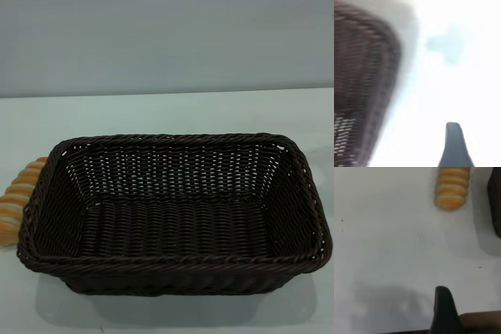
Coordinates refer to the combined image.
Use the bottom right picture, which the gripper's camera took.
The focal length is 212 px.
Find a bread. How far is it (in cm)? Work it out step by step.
Position in the image: (452, 188)
Opposite edges: (436, 186), (467, 189)
Span in pixels = √((467 - 436)² + (189 - 186)²) = 31 px
Physical span ≈ 6.0 cm
Depth = focal length × physical span / span in pixels = 212 × 6.0 / 31 = 41.0 cm
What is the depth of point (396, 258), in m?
0.434
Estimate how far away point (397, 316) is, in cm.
41.6
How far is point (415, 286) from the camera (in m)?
0.426
